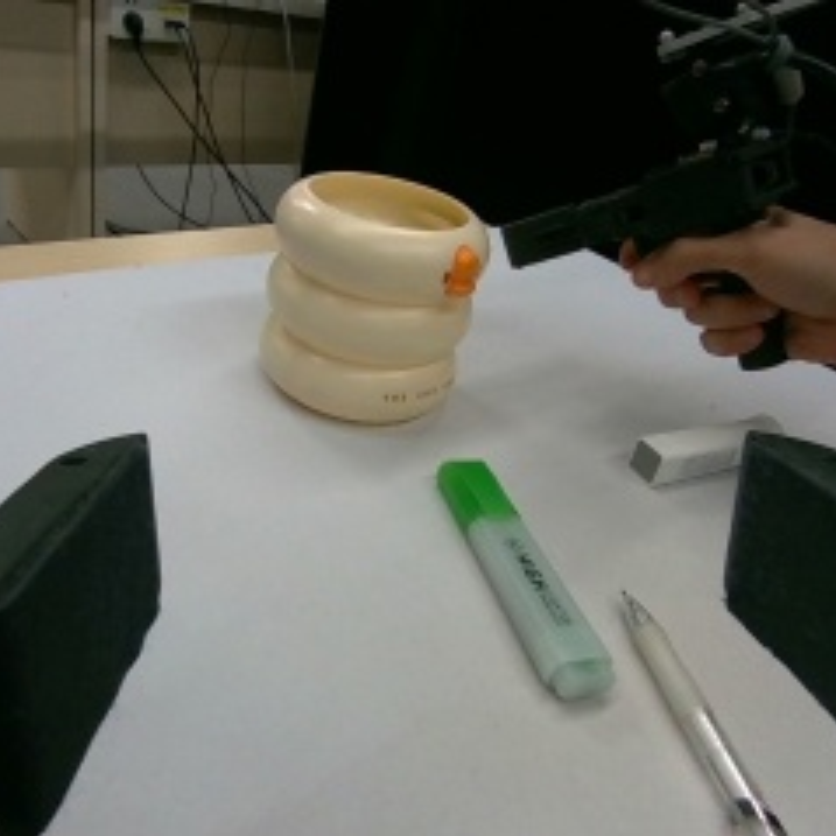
Question: Give an estimate of the distance between the highlighter at (557, 638) and the eraser at (690, 452).
Answer: 16.0 cm

Question: What's the grasp width for the highlighter?
Answer: 2.6 cm

Question: what depth is the highlighter at
Answer: 26.2 cm

